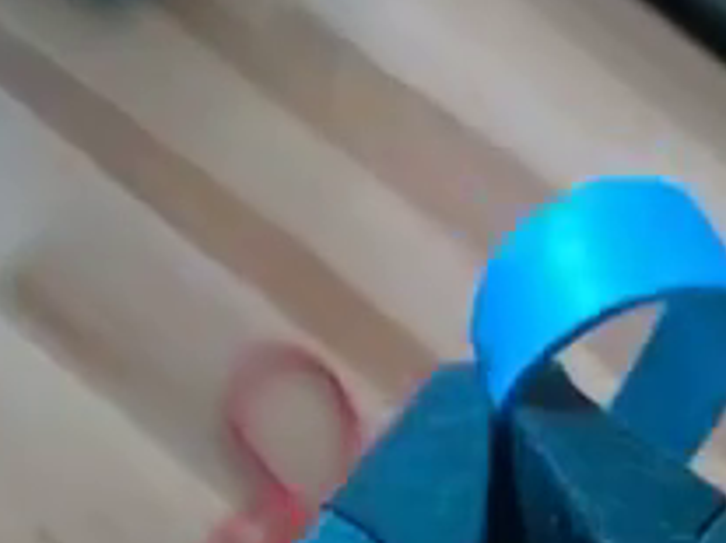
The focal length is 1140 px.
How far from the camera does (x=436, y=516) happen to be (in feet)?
0.24

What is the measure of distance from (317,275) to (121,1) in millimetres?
90

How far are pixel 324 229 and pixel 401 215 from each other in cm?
2.1

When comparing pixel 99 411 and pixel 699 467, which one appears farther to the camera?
pixel 699 467

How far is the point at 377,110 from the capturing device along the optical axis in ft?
1.01

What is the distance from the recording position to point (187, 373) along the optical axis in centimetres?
28.2

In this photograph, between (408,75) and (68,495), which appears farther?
(408,75)

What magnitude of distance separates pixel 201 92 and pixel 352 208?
50 mm

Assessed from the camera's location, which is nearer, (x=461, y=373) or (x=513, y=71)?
(x=461, y=373)

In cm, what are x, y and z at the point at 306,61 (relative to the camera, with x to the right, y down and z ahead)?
(-1.5, -5.7, 30.8)

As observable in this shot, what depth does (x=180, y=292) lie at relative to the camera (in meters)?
0.29

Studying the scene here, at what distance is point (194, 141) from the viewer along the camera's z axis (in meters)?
0.30

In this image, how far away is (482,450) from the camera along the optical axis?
0.09 metres

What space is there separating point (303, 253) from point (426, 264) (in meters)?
0.03

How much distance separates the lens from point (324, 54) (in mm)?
309

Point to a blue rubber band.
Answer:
(619, 275)

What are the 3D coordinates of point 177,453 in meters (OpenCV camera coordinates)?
(-0.044, 0.044, 0.277)

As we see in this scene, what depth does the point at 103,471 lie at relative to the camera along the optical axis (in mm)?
273
